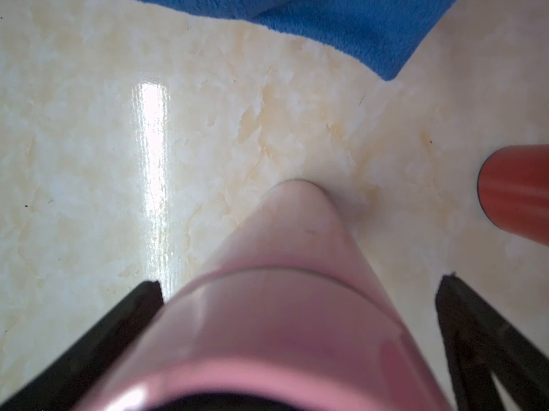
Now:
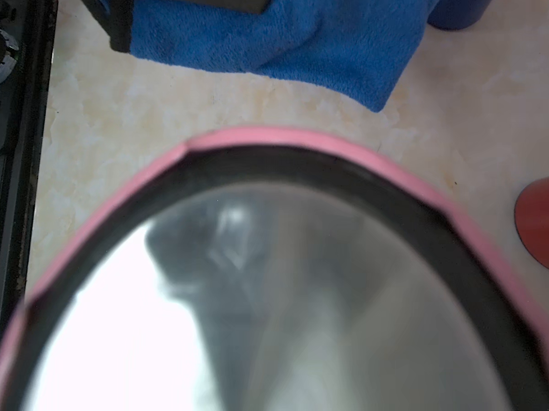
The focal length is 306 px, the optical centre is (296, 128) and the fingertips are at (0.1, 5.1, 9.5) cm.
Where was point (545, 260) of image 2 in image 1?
[494, 217]
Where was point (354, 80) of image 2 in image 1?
[369, 43]
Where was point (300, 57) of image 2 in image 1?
[307, 8]
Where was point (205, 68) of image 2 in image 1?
[188, 11]
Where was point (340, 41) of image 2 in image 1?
out of view
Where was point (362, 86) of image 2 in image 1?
[377, 51]
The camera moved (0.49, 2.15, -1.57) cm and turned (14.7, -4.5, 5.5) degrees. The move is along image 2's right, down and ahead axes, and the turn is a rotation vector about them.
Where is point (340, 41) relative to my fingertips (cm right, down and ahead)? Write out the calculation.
Match in image 1: out of view, so can't triangulate
Depth ≈ 14.3 cm
Right of the camera ≈ 2.1 cm
Down from the camera ≈ -3.8 cm
Offset = (right, down, depth) - fingertips = (2.1, -3.8, 14.3) - (0.1, 5.1, 9.5) = (2.0, -8.9, 4.8) cm
Would closing now pinch that exact spot? no
